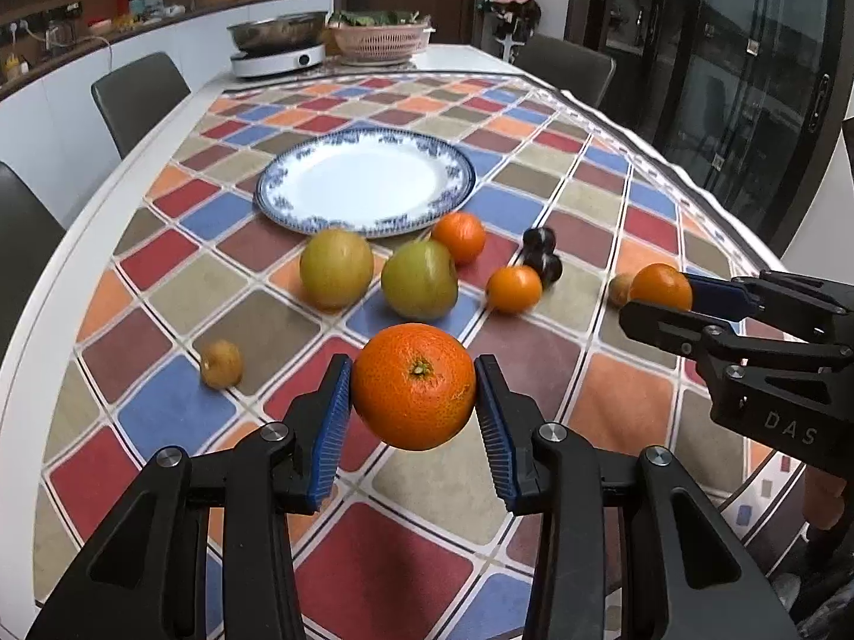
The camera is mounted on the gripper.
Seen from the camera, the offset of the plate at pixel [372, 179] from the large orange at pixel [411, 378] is 4.0 cm to the left, 12.2 cm up and 26.4 cm forward.
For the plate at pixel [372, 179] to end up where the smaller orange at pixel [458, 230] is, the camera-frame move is 7.3 cm to the right, 6.4 cm down and 10.5 cm back.
